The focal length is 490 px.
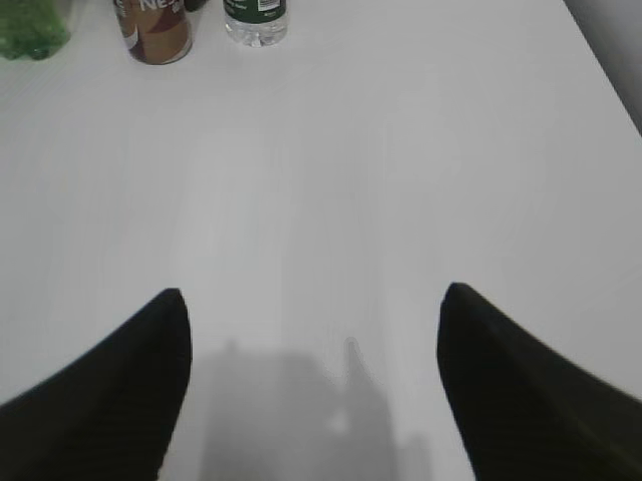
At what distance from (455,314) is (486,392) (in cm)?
1.8

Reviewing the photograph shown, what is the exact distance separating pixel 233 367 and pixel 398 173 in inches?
7.97

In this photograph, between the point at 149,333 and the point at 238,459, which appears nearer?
the point at 149,333

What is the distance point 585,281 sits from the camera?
0.357 metres

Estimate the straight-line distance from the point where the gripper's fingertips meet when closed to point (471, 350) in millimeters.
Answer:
38

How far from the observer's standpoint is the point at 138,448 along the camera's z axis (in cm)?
9.0

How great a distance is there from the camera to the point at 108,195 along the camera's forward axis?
0.380 meters

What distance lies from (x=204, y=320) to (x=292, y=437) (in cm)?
9.5

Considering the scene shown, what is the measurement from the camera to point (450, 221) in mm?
383

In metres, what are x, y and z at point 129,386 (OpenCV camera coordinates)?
(-0.034, 0.029, 0.086)

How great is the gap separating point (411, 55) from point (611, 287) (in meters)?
0.283

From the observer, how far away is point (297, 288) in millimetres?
344

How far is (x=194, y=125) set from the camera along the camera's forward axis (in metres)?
0.428

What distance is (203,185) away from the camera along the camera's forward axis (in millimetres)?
391

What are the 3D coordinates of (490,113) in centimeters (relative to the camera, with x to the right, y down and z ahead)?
(15.3, -10.0, 45.3)

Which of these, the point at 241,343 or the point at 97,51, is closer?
the point at 241,343

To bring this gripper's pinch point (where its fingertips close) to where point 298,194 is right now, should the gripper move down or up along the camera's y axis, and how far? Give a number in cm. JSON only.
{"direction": "up", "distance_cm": 4.7}

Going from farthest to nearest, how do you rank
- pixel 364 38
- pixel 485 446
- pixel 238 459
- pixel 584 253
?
pixel 364 38, pixel 584 253, pixel 238 459, pixel 485 446

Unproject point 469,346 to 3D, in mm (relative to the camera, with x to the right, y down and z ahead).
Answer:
(30, 25, 100)

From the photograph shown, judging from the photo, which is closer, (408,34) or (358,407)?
(358,407)

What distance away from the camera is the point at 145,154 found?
0.406 metres

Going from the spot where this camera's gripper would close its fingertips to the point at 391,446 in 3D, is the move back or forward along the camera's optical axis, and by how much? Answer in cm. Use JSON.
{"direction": "forward", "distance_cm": 16.8}

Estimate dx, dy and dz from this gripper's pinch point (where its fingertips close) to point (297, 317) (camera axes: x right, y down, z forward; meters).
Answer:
(-0.016, 0.039, 0.211)

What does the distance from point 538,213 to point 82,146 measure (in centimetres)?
37.2

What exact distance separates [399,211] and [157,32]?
0.267 metres

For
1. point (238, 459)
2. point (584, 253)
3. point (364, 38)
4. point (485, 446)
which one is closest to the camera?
point (485, 446)

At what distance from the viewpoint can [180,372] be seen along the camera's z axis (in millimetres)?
111
